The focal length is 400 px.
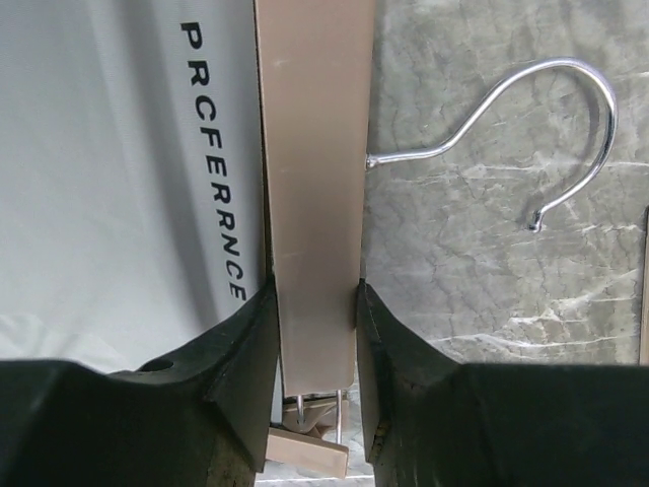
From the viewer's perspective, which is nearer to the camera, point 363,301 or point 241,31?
point 241,31

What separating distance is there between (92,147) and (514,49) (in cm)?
12.6

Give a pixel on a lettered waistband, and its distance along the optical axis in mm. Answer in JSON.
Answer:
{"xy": [213, 161], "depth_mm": 119}

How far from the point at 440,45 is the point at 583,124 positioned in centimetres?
5.5

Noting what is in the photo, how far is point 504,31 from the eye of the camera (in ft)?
0.359

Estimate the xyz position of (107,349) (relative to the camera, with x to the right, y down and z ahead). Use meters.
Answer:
(-0.091, 0.044, 0.160)

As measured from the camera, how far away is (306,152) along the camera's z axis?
0.354 feet

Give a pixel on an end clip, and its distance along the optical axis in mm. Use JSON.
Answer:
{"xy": [310, 440], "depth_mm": 173}

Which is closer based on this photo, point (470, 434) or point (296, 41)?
point (470, 434)

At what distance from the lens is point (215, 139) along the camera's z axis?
0.116 metres

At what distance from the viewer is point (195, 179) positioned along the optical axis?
0.123 metres

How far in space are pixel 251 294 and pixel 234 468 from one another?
6.9 centimetres

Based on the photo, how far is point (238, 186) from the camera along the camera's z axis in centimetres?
12.2

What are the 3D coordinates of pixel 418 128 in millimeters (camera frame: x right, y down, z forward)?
(26, -35, 122)

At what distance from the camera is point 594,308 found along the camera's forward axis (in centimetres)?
16.8

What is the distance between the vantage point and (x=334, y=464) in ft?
0.574

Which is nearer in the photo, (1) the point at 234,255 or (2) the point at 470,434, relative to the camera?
(2) the point at 470,434

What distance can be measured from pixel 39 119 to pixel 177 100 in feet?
0.133

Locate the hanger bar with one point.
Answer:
[314,151]

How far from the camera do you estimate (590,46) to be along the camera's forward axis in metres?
0.113
